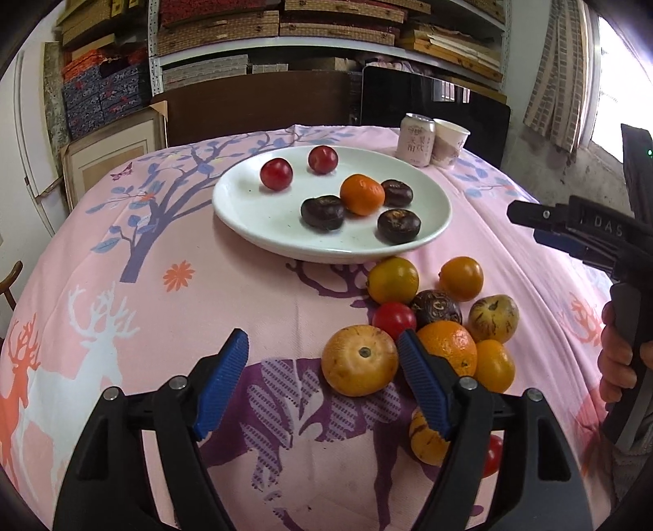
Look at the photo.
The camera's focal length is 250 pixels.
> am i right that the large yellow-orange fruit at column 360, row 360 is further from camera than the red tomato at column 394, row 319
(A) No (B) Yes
A
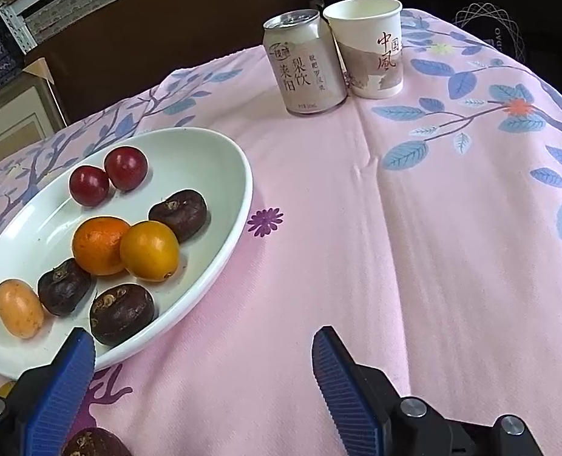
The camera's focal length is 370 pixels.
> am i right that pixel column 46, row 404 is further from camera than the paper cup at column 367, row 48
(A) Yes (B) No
B
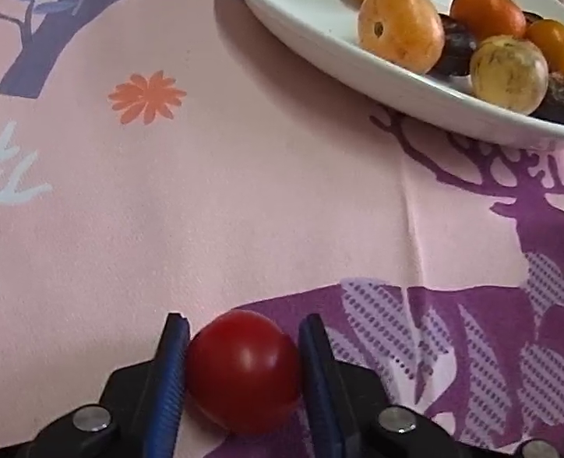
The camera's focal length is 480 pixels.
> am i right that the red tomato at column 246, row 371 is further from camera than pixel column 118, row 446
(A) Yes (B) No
A
